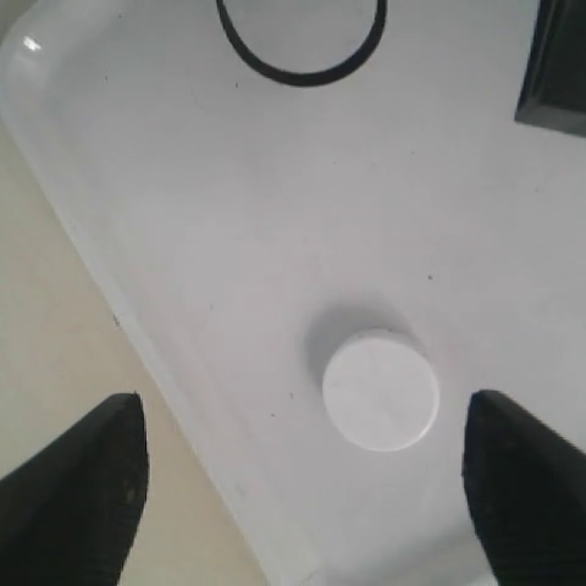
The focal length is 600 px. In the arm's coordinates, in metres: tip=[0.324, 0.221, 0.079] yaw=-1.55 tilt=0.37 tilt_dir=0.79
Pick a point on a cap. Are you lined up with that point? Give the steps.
Cap: pixel (382, 390)
Spot straight below the gripper: (374, 338)
Gap right in the picture ≈ 0.004 m
Gap up in the picture ≈ -0.018 m
Picture right, in the arm's axes = (cos(yaw), sin(yaw)) = (cos(-1.55), sin(-1.55)) = (0.021, -1.000)
Picture up, in the arm's axes = (-sin(yaw), cos(yaw)) = (1.000, 0.021)
Move = gap right × picture right + gap up × picture up = 0.004 × (0.021, -1.000) + (-0.018) × (1.000, 0.021) = (-0.018, -0.004) m
Goal = tip + move = (0.324, 0.221) + (-0.018, -0.004) = (0.306, 0.217) m
Distance to move = √((-0.018)² + (-0.004)²) = 0.018 m
Lined up (within 0.02 m)? 0.018 < 0.02, so yes
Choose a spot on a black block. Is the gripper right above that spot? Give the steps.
Black block: pixel (584, 73)
Spot straight below the gripper: (374, 338)
Gap right in the picture ≈ 0.047 m
Gap up in the picture ≈ 0.070 m
Picture right, in the arm's axes = (cos(yaw), sin(yaw)) = (cos(-1.55), sin(-1.55)) = (0.021, -1.000)
Picture up, in the arm's axes = (-sin(yaw), cos(yaw)) = (1.000, 0.021)
Move = gap right × picture right + gap up × picture up = 0.047 × (0.021, -1.000) + 0.070 × (1.000, 0.021) = (0.071, -0.046) m
Goal = tip + move = (0.324, 0.221) + (0.071, -0.046) = (0.395, 0.175) m
Distance to move = √(0.071² + (-0.046)²) = 0.085 m
Lined up (within 0.02 m)? 0.085 ≥ 0.02, so no
